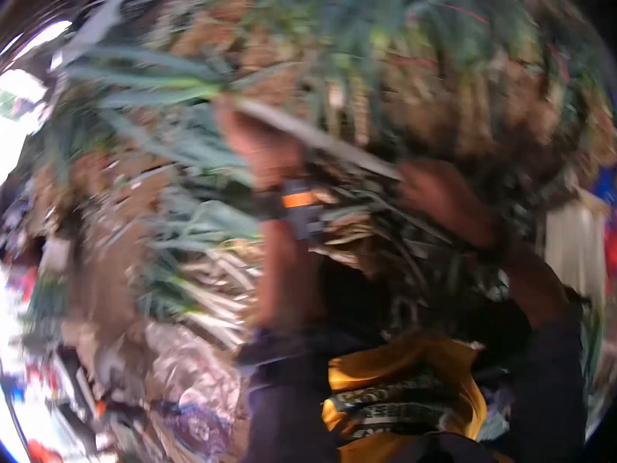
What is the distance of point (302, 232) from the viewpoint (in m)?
0.275

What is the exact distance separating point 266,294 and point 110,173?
150.4 cm

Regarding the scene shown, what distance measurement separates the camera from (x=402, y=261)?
0.675m

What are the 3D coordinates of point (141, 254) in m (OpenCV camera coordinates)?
(-0.807, 0.116, 0.948)

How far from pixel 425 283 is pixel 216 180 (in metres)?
0.759

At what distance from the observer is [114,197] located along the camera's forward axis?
3.530ft

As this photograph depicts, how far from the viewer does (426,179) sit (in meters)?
0.292

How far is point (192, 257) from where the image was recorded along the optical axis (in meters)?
0.876

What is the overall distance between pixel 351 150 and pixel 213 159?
0.640m

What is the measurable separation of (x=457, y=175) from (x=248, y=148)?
10.99 inches

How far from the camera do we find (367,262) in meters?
0.764

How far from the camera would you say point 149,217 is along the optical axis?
3.168ft

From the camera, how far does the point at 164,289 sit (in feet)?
2.922

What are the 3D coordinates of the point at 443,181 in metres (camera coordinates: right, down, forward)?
(0.183, -0.065, 0.278)

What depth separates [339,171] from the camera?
750 mm

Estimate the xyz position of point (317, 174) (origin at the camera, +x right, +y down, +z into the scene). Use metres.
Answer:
(0.029, -0.184, 0.764)
